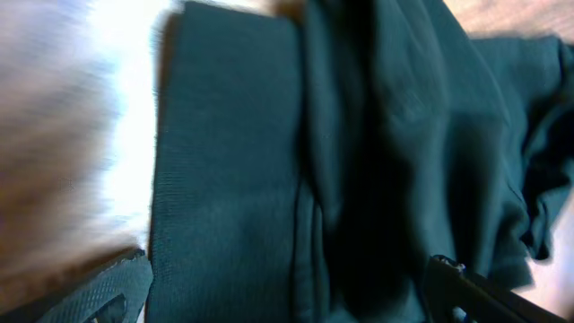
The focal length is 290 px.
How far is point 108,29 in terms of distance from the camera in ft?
0.282

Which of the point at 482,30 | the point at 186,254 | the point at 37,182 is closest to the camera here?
the point at 37,182

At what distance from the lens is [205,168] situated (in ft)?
0.340

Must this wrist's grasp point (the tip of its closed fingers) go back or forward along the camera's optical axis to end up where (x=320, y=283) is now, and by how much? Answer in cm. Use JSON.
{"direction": "forward", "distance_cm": 2.3}

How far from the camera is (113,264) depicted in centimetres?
7.9

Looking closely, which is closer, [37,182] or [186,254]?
[37,182]

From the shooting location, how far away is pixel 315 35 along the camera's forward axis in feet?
0.367

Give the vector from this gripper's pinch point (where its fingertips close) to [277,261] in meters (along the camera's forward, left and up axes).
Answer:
(0.018, 0.003, -0.005)

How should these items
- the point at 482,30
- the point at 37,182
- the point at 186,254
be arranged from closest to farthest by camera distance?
the point at 37,182 → the point at 186,254 → the point at 482,30

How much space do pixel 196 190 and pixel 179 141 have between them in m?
0.018

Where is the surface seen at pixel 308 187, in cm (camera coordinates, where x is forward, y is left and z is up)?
(11.7, -0.8, -1.0)

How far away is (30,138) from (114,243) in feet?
0.126

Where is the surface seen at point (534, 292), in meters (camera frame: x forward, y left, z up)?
(0.341, -0.292, -0.153)

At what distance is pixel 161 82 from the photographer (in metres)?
0.096

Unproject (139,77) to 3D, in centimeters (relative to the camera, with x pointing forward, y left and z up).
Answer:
(9.2, 4.7, 2.7)

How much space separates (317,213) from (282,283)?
0.030 metres

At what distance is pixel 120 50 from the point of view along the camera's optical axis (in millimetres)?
88

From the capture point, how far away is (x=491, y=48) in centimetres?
21.4

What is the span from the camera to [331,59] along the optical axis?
0.112 meters

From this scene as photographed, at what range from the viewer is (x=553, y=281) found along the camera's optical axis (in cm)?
38.1

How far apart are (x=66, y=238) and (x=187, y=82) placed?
6.0 centimetres

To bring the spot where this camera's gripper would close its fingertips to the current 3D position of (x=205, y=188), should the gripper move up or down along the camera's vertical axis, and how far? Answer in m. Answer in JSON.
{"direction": "up", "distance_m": 0.024}

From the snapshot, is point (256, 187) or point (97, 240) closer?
point (97, 240)

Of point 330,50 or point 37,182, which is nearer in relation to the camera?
point 37,182

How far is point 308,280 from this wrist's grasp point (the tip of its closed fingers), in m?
0.027

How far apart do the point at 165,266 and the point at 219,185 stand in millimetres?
33

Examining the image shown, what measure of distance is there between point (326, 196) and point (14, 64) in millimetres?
103
